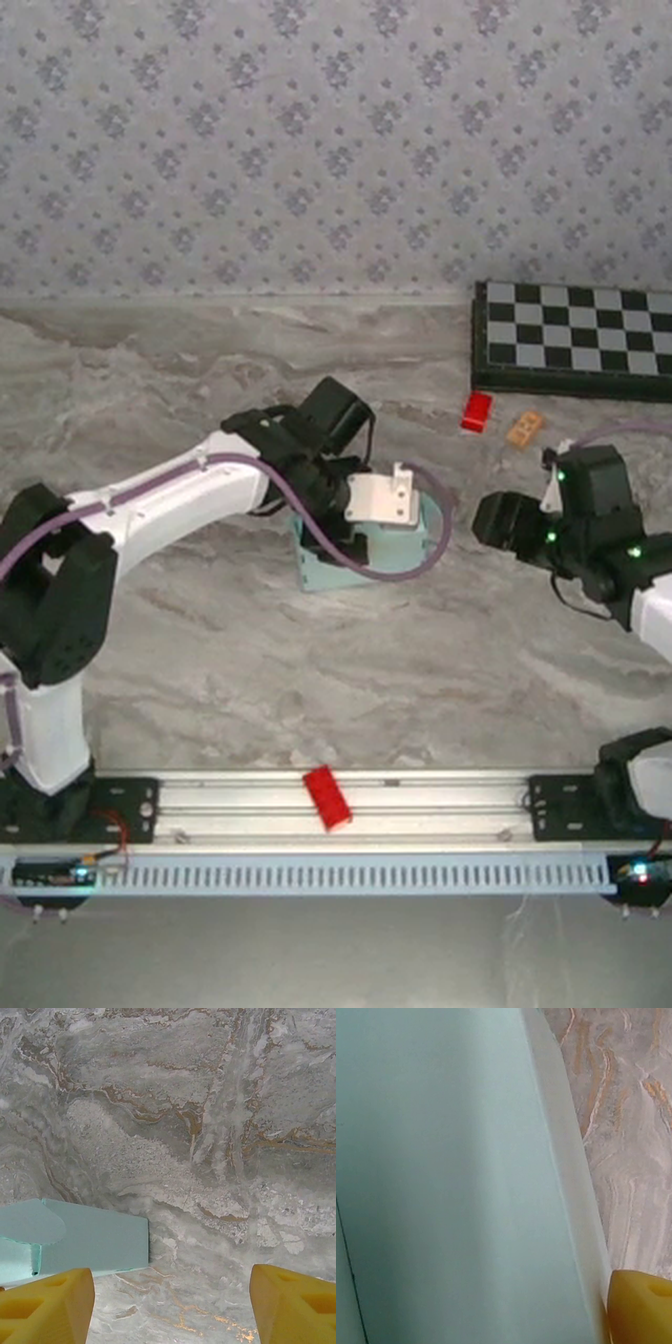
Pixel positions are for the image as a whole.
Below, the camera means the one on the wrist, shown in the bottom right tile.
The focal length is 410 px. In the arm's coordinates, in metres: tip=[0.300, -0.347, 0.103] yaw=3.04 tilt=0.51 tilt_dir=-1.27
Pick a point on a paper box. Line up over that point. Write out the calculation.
Paper box: pixel (448, 1184)
Going straight down, the gripper lands at: (488, 1297)
Gap right in the image ≈ -0.002 m
Gap up in the image ≈ 0.027 m
Image right, in the arm's axes = (cos(yaw), sin(yaw)) = (cos(3.04), sin(3.04)) = (-0.995, 0.101)
Image up, in the arm's axes = (-sin(yaw), cos(yaw)) = (-0.101, -0.995)
Move = gap right × image right + gap up × image up = -0.002 × (-0.995, 0.101) + 0.027 × (-0.101, -0.995) = (-0.001, -0.027) m
Target = tip + move = (0.300, -0.347) + (-0.001, -0.027) = (0.299, -0.374) m
Length of the move = √((-0.001)² + (-0.027)²) = 0.027 m
Lined up before the move (within 0.02 m)? 0.027 ≥ 0.02, so no
